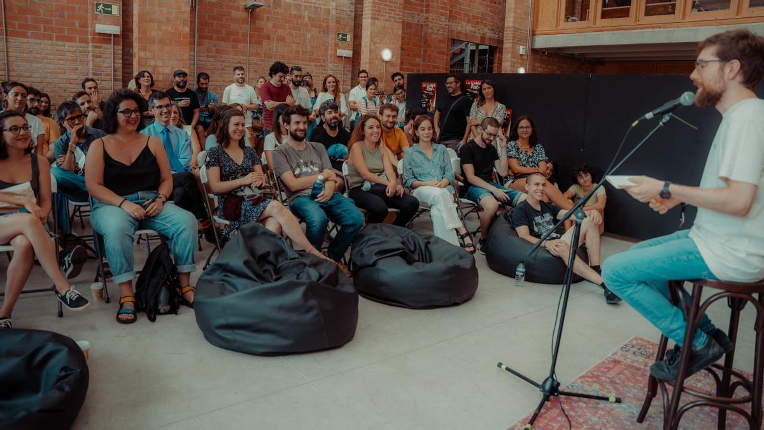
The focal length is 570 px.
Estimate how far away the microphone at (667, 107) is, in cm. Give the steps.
Opposite edges: (632, 123), (694, 99)
Physical span parallel to the image plane ≈ 25.1 cm
Span in pixels = √((694 − 632)² + (123 − 99)²) = 66 px
Distance = focal length × physical span ÷ span in pixels = 570 × 25.1 ÷ 66 = 216.8 cm
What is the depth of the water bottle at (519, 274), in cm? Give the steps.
Opposite edges: (521, 261), (518, 286)
Physical span parallel to the image plane ≈ 19.6 cm
Span in pixels = √((521 − 518)² + (286 − 261)²) = 25 px
Distance = focal length × physical span ÷ span in pixels = 570 × 19.6 ÷ 25 = 446.9 cm
